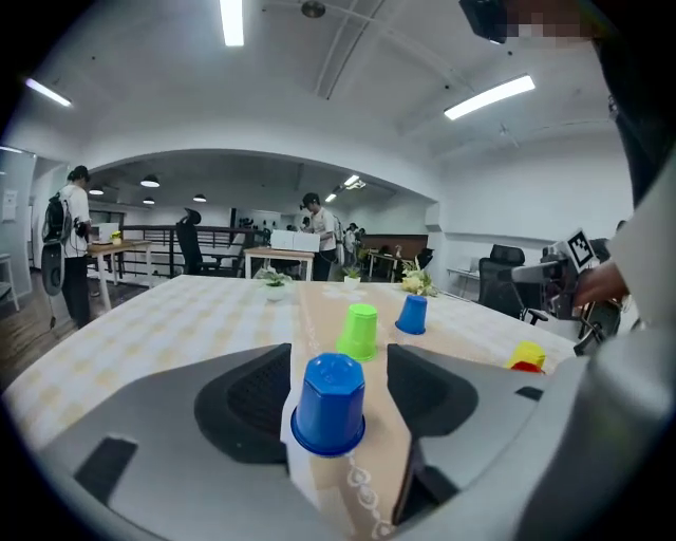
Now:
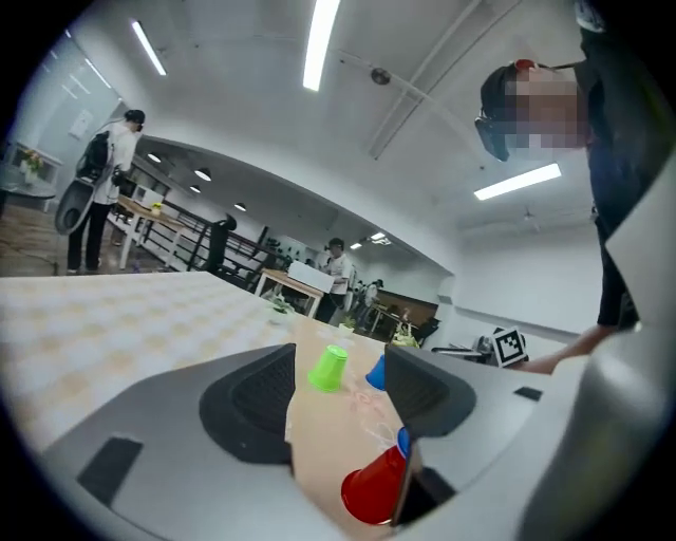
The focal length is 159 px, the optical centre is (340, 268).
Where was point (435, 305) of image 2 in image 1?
[425, 236]
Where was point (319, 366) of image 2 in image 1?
[347, 332]
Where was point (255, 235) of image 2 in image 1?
[225, 220]
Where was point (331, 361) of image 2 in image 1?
[360, 324]
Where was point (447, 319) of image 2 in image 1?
[439, 247]
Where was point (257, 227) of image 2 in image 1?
[224, 212]
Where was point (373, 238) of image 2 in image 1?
[346, 184]
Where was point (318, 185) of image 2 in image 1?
[272, 143]
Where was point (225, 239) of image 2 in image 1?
[195, 236]
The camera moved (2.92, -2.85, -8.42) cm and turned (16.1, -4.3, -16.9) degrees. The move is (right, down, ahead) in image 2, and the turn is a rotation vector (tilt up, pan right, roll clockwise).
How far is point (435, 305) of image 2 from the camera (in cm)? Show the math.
Match in image 1: (425, 236)
Lens distortion: too large to triangulate
Depth by eye ≈ 352.7 cm
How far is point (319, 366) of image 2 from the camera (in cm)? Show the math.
Match in image 1: (347, 332)
Lens distortion: too large to triangulate
Depth by eye ≈ 28.9 cm
